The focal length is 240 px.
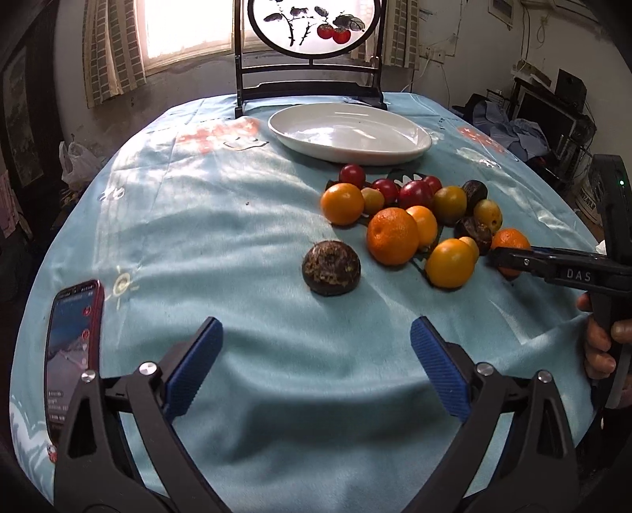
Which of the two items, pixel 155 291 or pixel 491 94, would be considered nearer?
pixel 155 291

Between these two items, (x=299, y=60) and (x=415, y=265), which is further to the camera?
(x=299, y=60)

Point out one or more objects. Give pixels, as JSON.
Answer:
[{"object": "red phone", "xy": [75, 355]}, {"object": "white oval plate", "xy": [300, 134]}]

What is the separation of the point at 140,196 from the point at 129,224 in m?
0.053

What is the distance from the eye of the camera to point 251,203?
0.241 meters

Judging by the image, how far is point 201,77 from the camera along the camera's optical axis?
841 millimetres

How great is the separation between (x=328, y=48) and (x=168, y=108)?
92.1cm

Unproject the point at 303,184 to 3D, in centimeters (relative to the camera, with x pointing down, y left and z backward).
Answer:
(-7.4, 1.4, -26.4)

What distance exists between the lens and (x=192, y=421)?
0.102 metres

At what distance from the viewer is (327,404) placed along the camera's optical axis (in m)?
0.110

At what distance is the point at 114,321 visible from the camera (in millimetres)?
140

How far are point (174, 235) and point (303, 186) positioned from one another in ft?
0.478

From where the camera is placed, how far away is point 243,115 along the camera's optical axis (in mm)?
456

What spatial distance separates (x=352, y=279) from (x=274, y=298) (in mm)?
57

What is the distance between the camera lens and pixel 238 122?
403 mm

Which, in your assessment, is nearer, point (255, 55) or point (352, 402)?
point (352, 402)

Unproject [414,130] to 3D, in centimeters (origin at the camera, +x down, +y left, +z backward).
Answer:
(-21.0, -17.2, -36.5)

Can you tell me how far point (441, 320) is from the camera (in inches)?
6.16
